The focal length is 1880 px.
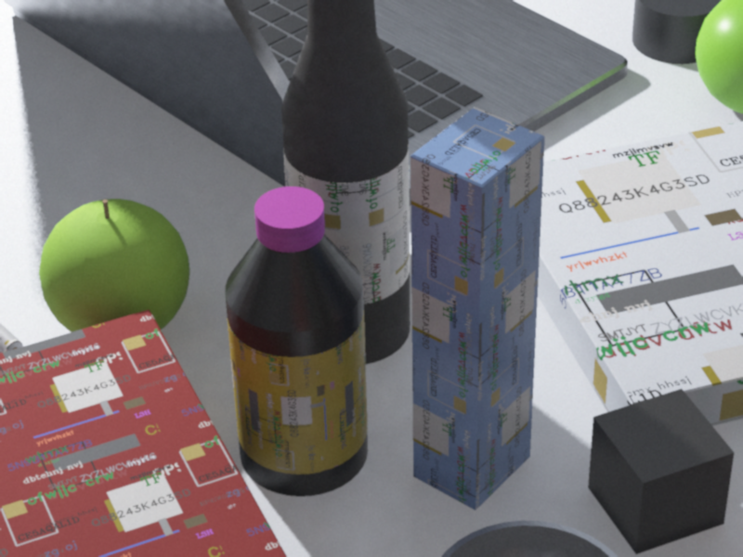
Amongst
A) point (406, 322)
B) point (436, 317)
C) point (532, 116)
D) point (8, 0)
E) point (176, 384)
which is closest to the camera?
point (436, 317)

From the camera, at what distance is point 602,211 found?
0.998 metres

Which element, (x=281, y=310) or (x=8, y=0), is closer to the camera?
(x=281, y=310)

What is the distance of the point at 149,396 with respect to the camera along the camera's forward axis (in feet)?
2.842

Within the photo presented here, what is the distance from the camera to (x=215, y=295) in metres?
0.996

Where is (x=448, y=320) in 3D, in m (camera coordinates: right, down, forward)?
(0.033, 0.018, 0.810)

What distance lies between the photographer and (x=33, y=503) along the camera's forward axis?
81.5 centimetres

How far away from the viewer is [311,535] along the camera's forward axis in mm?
861

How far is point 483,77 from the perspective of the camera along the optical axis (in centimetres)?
113.1

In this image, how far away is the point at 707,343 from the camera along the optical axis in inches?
35.99

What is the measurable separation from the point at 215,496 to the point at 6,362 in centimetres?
13.8

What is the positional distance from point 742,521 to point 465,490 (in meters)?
0.128

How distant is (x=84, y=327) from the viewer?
3.064 feet

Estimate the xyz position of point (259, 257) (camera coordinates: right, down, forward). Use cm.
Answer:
(-4.9, -0.9, 81.7)

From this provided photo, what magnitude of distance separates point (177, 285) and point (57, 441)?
0.417 ft

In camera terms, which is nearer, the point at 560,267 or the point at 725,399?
the point at 725,399

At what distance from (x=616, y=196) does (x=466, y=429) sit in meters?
0.219
